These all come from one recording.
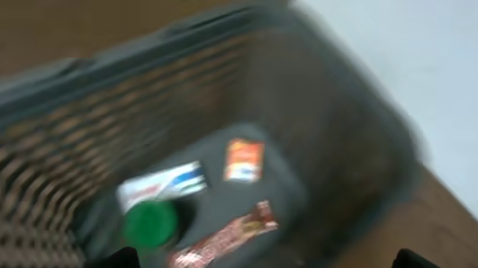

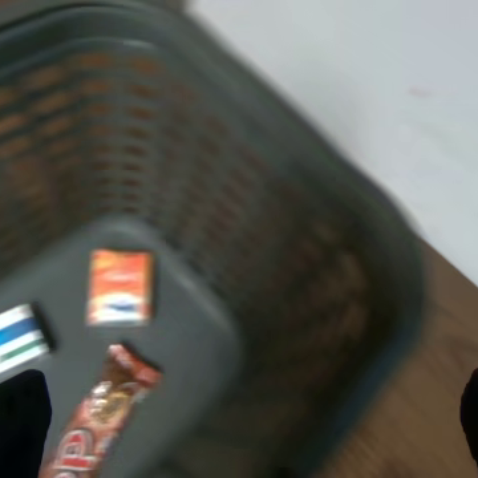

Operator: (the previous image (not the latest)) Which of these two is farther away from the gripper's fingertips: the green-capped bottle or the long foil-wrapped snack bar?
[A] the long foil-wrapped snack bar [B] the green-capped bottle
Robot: A
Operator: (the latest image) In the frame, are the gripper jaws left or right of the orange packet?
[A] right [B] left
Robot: A
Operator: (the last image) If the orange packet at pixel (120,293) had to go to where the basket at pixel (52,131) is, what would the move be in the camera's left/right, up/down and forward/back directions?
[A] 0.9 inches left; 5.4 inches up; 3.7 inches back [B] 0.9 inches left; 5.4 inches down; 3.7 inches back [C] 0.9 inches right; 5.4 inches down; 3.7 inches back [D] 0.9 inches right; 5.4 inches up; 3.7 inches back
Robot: A
